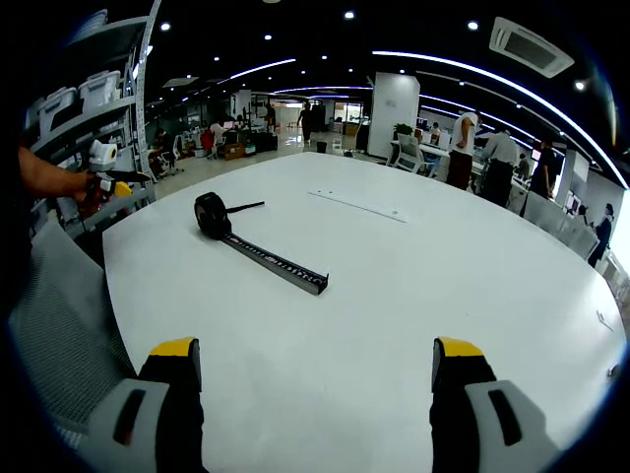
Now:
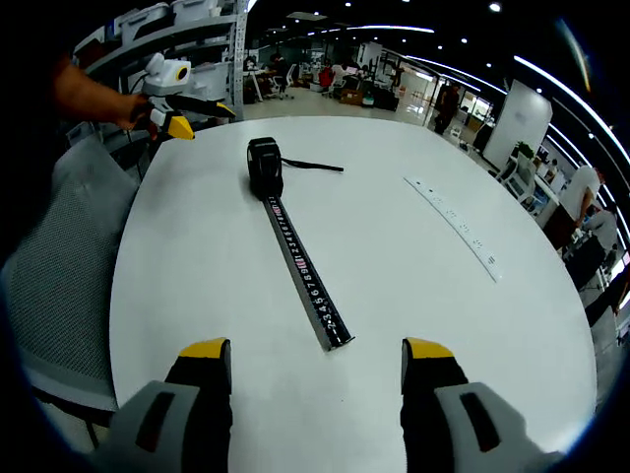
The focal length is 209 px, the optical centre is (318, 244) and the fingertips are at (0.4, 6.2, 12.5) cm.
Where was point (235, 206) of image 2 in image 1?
[202, 249]
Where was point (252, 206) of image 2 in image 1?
[214, 245]
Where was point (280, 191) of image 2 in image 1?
[230, 230]
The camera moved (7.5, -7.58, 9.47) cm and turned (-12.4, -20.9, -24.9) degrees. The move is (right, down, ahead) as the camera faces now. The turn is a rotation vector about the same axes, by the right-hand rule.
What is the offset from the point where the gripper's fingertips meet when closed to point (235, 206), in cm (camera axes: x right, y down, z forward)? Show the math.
Match in image 1: (202, 249)
Lens distortion: too large to triangulate
Depth by eye ≈ 29.8 cm
Right of the camera ≈ -12.7 cm
Down from the camera ≈ -5.8 cm
Offset = (right, down, depth) − fingertips = (-12.7, -5.8, 29.8) − (0.4, 6.2, 12.5) = (-13.1, -12.0, 17.3) cm
Would closing now pinch that exact spot? no
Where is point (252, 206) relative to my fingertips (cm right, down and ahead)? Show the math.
Match in image 1: (214, 245)
Lens distortion: too large to triangulate
Depth by eye ≈ 30.1 cm
Right of the camera ≈ -10.0 cm
Down from the camera ≈ -5.8 cm
Offset = (right, down, depth) − fingertips = (-10.0, -5.8, 30.1) − (0.4, 6.2, 12.5) = (-10.4, -12.0, 17.6) cm
Would closing now pinch that exact spot? no
